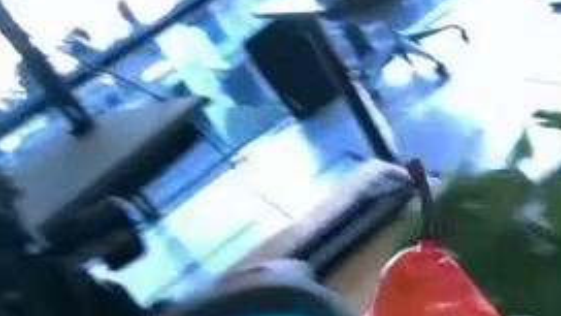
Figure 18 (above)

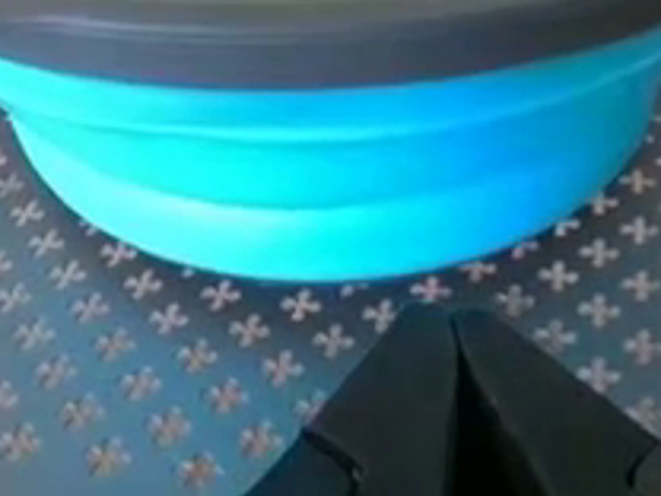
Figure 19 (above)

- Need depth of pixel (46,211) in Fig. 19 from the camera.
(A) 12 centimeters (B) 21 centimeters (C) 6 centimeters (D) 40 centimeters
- B
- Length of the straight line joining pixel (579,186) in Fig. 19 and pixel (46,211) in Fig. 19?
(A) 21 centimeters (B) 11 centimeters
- B
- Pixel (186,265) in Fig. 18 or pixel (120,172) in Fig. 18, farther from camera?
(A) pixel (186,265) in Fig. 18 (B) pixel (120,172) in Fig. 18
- A
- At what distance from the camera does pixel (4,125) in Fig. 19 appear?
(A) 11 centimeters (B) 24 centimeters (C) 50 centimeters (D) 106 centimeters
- B
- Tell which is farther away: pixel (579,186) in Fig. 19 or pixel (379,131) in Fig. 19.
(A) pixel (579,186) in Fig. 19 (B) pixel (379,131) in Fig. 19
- A
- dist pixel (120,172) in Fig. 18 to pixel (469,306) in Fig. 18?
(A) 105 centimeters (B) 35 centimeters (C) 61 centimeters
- A
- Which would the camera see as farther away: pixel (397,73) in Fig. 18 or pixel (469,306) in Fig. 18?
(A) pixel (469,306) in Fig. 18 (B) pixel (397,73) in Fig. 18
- B
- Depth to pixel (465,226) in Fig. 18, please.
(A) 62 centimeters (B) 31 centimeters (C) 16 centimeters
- B
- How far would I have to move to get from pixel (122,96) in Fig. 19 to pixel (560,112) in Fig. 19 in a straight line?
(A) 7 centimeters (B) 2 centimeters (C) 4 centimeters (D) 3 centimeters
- A
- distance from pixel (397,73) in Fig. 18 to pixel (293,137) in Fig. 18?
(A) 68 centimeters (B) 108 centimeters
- A
